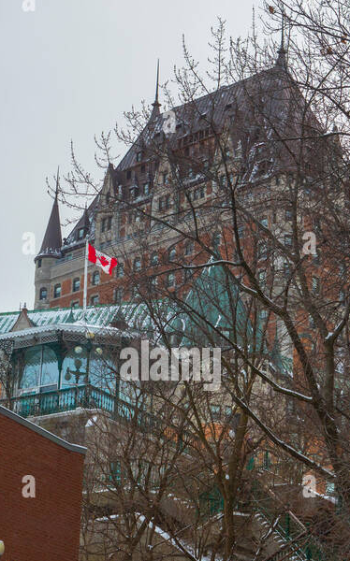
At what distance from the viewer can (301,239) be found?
23.9 metres

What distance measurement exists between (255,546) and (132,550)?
259 inches

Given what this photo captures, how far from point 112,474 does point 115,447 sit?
2.69 m

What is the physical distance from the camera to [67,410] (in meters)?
50.6

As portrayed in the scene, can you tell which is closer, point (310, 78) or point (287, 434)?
point (310, 78)

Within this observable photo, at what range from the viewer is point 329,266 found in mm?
25253

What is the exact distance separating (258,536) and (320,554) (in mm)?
11894

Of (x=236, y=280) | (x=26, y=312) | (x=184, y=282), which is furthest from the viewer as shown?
(x=26, y=312)

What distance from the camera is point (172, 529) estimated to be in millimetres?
39933

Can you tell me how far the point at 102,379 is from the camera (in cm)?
5095

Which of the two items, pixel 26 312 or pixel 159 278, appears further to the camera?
pixel 26 312

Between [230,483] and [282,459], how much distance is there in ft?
23.6

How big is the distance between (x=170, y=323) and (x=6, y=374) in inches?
1027

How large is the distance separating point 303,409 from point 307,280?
3.21 m

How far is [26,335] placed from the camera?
5768 centimetres

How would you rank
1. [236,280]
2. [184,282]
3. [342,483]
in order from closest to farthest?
[342,483] → [236,280] → [184,282]

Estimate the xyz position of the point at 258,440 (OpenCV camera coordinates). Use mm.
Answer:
(2072, 3957, 32023)

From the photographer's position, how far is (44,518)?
27.4m

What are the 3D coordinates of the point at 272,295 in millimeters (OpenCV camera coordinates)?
(1945, 311, 26041)

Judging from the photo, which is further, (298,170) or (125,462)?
(125,462)

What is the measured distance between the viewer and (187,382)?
31.2 meters

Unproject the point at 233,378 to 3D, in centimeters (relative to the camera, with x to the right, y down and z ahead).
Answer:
(117, 196, 2608)

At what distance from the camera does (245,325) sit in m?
27.6
